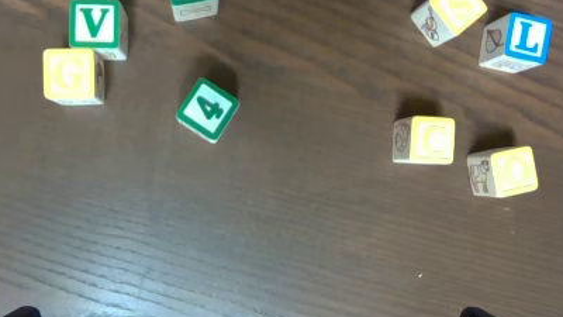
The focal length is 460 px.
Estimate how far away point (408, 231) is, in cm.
32.6
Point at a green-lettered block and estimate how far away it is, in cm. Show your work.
Pixel: (209, 107)
Edge pixels: (195, 131), (221, 89)
Apparent size = sqrt((221 - 195)**2 + (131 - 89)**2) = 49 px
Real size ~ 3.0 cm
Distance from the camera = focal length * real size / apparent size = 460 * 3.0 / 49 = 28.2 cm
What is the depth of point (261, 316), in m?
0.317
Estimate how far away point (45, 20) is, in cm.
30.3
